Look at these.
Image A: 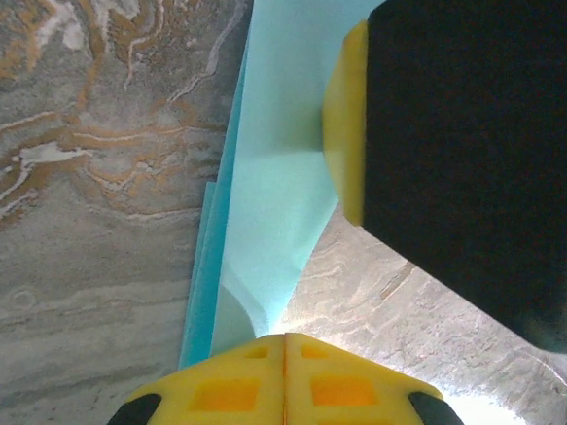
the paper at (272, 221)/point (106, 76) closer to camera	point (106, 76)
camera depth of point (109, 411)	8.3 cm
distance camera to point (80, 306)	7.6 cm
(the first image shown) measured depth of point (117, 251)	7.9 cm
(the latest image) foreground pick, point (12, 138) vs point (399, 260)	point (12, 138)
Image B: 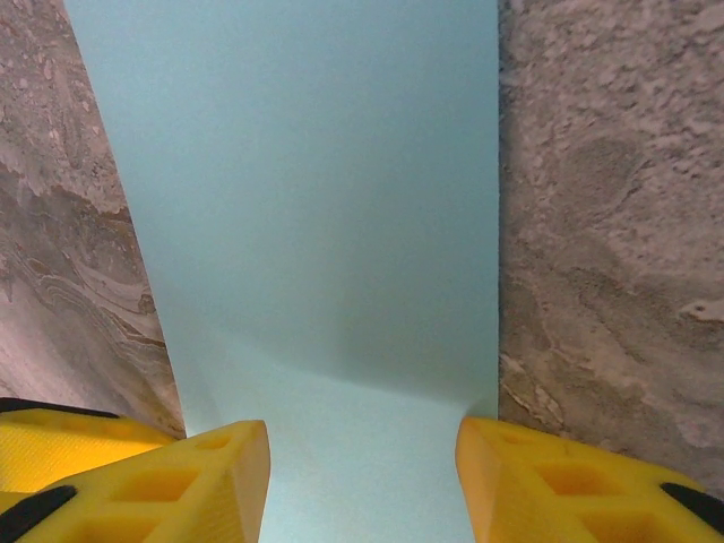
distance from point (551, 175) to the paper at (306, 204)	4.9 cm
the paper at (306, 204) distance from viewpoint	9.5 cm
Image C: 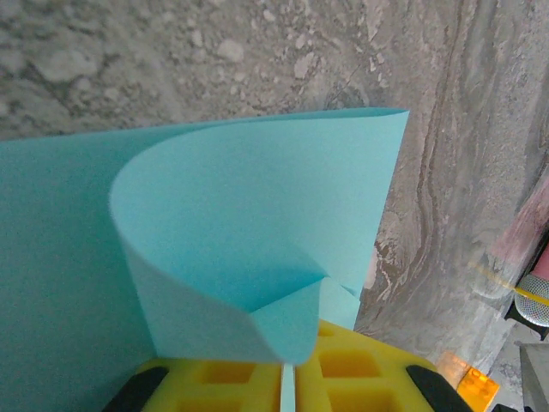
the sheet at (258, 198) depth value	6.5 cm
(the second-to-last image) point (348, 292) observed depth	9.6 cm
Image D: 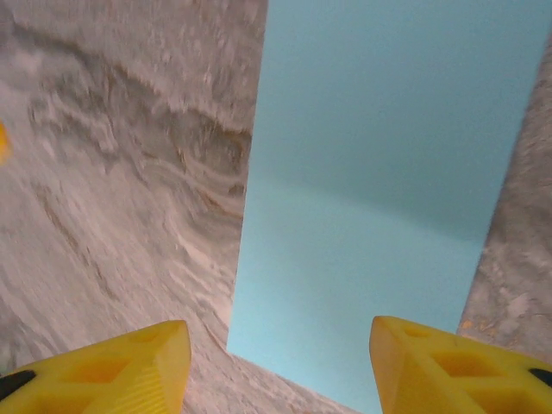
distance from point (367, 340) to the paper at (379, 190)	6.8 cm
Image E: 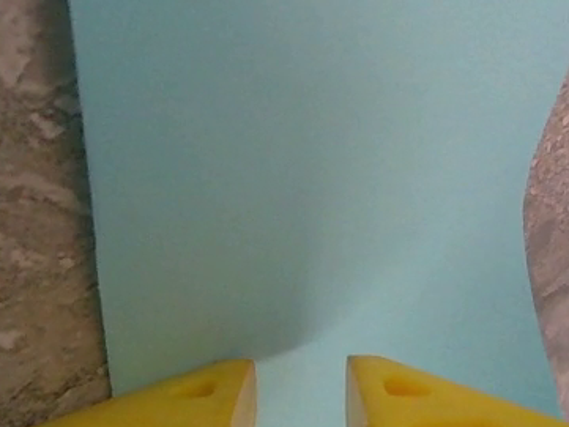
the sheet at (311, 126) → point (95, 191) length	3.2 cm
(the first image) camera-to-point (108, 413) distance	8.2 cm
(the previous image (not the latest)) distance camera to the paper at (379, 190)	14.0 cm
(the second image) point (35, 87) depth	13.3 cm
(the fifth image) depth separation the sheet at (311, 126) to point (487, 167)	3.7 cm
